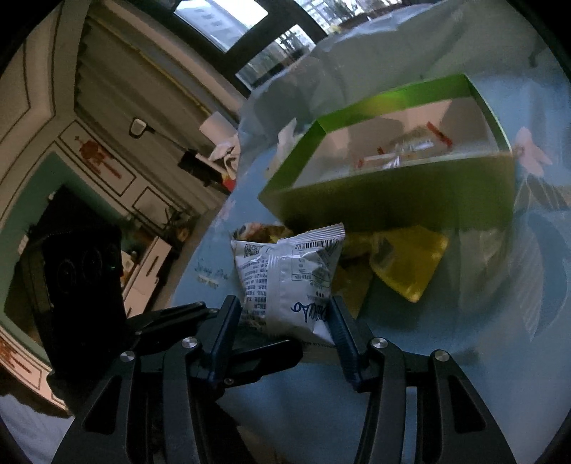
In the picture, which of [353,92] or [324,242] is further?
[353,92]

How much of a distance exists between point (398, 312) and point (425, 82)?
27.9 centimetres

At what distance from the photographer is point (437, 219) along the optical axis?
143 mm

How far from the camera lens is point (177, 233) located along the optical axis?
2218mm

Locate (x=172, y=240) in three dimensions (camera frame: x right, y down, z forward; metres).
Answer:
(-1.198, -0.045, 2.161)

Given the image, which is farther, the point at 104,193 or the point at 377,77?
the point at 104,193

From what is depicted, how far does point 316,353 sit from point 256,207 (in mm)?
357

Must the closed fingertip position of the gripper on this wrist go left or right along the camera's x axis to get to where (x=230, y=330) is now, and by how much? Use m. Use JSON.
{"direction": "left", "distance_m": 0.025}

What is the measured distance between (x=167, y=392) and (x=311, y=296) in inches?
2.96

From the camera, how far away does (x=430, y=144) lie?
20.3cm

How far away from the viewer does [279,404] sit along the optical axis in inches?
5.88

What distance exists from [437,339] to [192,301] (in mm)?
378

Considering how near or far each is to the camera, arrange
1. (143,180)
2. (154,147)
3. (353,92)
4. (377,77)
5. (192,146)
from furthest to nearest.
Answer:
(143,180) → (154,147) → (192,146) → (353,92) → (377,77)

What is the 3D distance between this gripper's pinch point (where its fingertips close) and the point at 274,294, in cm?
2.7

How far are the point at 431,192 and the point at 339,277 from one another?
102mm

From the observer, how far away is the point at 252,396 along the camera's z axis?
0.169 m

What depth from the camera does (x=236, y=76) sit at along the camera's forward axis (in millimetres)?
1124

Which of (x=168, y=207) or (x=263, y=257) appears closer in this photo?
(x=263, y=257)

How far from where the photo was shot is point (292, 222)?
272mm

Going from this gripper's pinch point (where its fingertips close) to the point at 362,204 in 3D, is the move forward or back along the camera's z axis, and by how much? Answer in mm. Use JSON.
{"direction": "forward", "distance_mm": 51}

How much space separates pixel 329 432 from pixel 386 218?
178 millimetres

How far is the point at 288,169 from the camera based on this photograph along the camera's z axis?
0.978 feet

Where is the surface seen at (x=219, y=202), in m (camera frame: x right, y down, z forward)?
(-0.635, -0.406, 2.087)

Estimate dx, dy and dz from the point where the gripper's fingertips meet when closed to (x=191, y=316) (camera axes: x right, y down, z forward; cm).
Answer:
(-6.9, 1.6, 1.6)

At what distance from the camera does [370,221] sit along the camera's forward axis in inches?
7.58

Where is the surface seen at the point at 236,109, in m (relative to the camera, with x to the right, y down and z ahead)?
(-0.313, -0.894, 1.241)

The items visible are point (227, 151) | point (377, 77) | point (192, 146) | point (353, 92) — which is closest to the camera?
point (377, 77)
